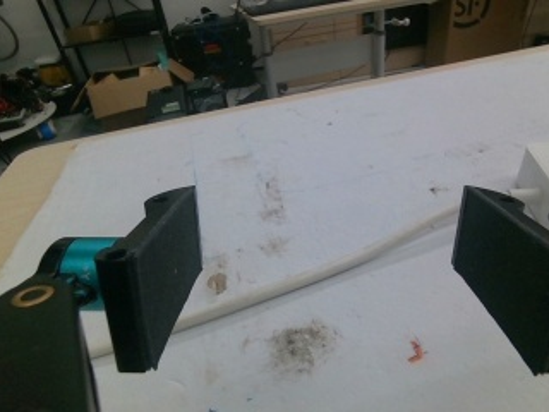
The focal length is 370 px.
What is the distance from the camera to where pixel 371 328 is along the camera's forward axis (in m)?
0.182

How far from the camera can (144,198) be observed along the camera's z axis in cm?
32.1

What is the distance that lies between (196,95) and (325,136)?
1487mm

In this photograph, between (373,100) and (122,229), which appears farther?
(373,100)

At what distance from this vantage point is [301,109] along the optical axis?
0.440 meters

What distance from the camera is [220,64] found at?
2740 mm

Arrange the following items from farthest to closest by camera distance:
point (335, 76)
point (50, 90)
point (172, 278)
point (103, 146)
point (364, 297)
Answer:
point (50, 90) > point (335, 76) > point (103, 146) > point (364, 297) > point (172, 278)

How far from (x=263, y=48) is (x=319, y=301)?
1768 millimetres

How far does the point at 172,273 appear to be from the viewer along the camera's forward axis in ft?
0.288

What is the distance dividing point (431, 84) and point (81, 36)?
2.948 meters

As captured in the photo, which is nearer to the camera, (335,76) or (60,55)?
(335,76)

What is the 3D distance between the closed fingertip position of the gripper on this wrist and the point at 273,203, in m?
0.174

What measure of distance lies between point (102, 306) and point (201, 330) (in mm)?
127

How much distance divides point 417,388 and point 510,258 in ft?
0.324

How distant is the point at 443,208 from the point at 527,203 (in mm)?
50

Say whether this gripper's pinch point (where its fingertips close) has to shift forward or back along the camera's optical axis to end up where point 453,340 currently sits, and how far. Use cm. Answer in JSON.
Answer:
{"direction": "forward", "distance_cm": 5.7}

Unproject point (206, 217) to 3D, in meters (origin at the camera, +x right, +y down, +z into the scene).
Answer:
(-0.050, 0.008, 0.283)

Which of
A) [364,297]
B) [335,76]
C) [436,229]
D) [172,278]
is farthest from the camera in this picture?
[335,76]

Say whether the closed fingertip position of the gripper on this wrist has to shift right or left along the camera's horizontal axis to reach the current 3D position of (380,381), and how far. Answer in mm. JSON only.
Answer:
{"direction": "right", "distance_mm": 30}

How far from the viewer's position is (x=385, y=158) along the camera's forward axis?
0.318m

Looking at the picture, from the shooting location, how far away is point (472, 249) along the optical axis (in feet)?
0.325

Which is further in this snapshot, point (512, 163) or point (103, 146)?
point (103, 146)

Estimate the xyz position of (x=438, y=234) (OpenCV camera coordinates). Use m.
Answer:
(0.104, 0.018, 0.230)

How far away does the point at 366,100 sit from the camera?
1.432 feet

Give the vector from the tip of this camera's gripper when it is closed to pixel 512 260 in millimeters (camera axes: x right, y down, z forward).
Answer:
(38, 5, -32)

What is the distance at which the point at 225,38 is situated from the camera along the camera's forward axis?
265.3 centimetres

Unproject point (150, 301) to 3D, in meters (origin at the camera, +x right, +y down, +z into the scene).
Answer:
(-0.025, 0.019, 0.076)
